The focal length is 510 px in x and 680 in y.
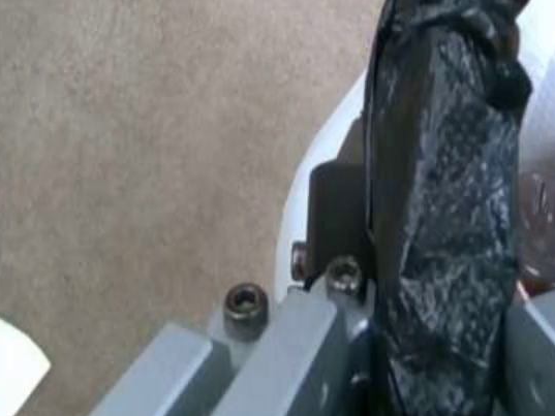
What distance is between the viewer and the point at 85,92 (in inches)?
21.82

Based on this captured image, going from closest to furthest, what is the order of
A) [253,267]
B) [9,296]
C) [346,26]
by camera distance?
1. [9,296]
2. [253,267]
3. [346,26]

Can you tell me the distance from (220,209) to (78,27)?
217 mm

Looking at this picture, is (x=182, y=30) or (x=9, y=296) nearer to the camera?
(x=9, y=296)

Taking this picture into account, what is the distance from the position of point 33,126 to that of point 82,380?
19.4 centimetres

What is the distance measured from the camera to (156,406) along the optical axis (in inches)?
3.04

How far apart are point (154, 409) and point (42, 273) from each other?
459 millimetres

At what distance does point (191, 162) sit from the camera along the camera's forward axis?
22.50 inches

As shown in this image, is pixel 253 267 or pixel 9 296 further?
pixel 253 267

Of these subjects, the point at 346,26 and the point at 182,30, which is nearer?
the point at 182,30

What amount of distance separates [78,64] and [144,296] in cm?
20.4

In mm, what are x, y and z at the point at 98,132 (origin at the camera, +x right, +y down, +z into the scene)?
(-183, -60, 547)

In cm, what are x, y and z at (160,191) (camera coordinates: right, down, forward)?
(-12.0, -1.4, 54.9)

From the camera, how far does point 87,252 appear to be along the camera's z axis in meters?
0.510

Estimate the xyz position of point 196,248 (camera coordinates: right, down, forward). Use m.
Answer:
(-0.082, 0.030, 0.546)

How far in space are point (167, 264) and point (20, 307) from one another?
0.129 meters

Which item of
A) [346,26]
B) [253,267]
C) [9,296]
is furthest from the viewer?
[346,26]

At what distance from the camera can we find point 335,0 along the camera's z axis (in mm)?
725

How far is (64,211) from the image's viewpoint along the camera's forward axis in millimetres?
513

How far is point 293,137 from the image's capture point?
2.053 feet

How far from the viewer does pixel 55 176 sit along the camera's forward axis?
0.520 metres

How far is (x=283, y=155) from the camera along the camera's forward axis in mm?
614

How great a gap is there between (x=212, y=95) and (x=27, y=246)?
0.225 m
